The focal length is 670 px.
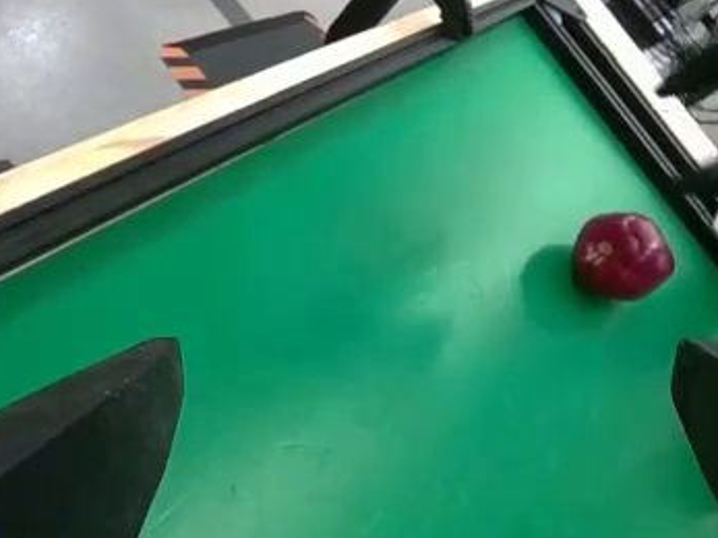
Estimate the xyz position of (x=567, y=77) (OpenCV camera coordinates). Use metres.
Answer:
(0.207, -0.189, 0.653)

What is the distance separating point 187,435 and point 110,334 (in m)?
0.061

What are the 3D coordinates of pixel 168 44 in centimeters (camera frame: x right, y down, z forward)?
(-43.9, -52.0, 154.6)

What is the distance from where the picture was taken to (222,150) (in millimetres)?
390

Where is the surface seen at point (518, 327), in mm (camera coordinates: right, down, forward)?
(112, 41, 470)

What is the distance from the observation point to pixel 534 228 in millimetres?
526

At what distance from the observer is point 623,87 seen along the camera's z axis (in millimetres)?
684

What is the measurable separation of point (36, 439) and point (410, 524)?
32.2 centimetres

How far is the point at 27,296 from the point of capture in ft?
1.017

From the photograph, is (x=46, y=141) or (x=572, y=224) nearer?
(x=572, y=224)

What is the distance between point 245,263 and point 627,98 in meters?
0.491

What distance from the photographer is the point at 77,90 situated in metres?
1.379

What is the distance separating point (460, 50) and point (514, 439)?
332 millimetres

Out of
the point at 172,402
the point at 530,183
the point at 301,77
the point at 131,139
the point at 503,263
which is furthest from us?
the point at 530,183

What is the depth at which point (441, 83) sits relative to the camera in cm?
54.0

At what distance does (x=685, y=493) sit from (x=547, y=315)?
0.168 metres

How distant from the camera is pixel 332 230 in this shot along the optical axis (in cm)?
41.9

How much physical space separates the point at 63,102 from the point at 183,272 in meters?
1.163

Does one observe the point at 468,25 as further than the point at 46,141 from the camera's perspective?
No

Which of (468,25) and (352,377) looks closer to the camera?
(352,377)

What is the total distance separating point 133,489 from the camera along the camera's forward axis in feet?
0.302

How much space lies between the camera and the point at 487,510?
0.394 metres

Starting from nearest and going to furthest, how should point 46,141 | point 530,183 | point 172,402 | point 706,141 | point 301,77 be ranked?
1. point 172,402
2. point 301,77
3. point 530,183
4. point 706,141
5. point 46,141
